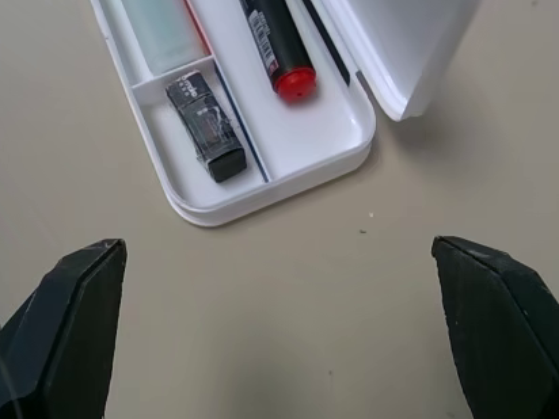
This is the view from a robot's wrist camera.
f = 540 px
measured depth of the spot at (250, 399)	8 in
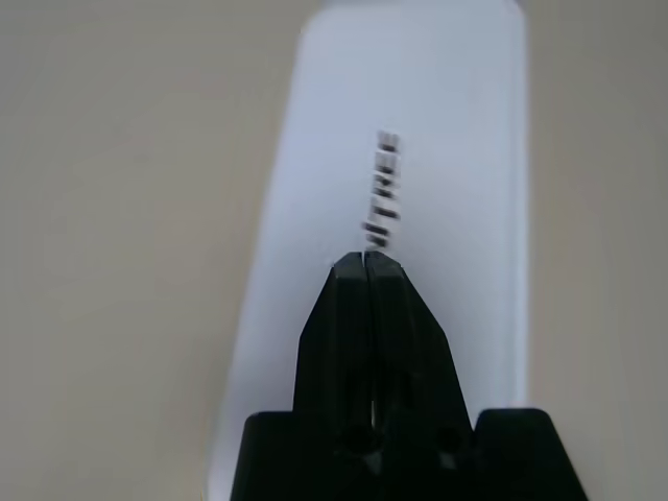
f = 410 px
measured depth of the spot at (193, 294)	5 in
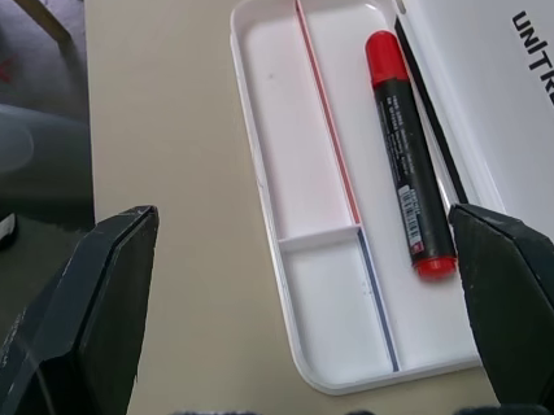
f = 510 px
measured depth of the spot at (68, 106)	45 in
